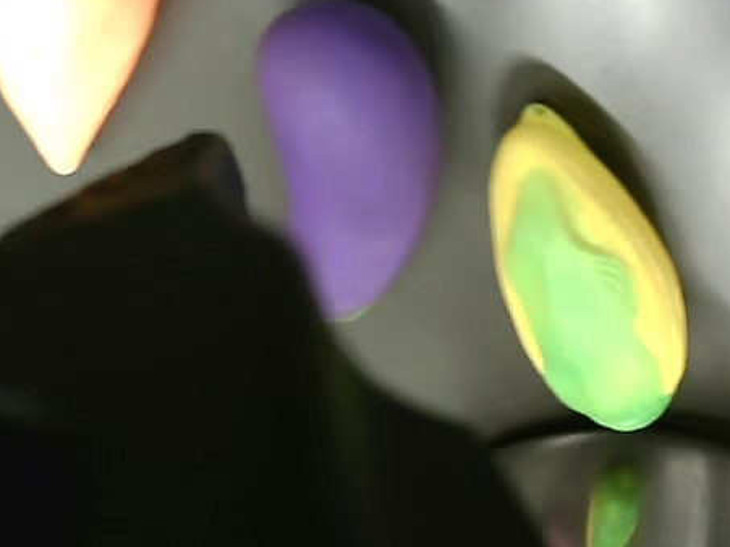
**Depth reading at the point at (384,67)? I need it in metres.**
0.166

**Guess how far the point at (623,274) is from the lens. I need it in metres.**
0.171

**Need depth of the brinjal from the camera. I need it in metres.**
0.175

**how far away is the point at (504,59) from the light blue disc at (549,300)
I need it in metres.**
not in this picture

